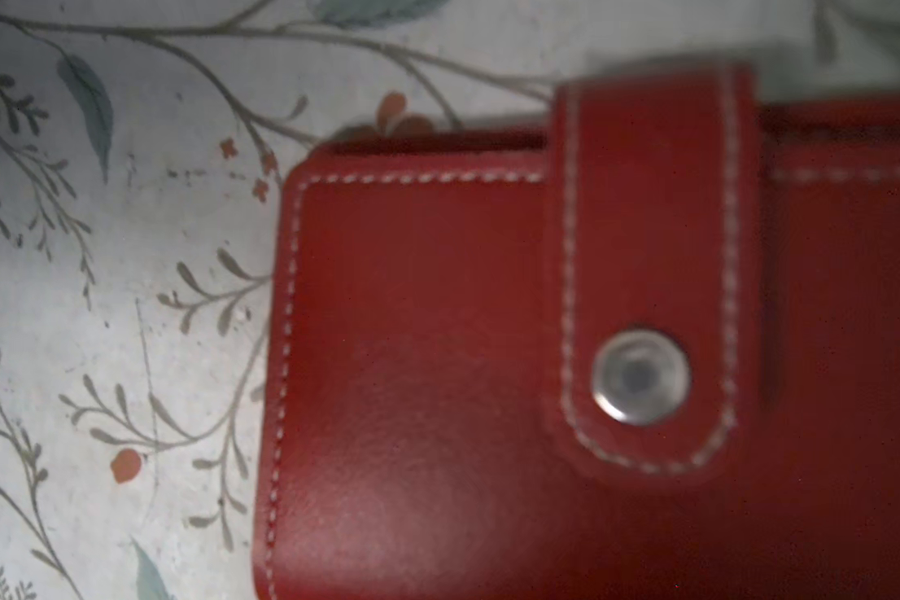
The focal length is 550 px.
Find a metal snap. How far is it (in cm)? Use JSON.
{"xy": [643, 364], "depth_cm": 6.1}
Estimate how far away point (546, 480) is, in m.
0.070
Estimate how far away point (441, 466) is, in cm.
7.5
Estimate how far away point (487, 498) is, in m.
0.073
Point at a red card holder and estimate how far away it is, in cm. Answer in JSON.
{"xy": [871, 564], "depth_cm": 5.8}
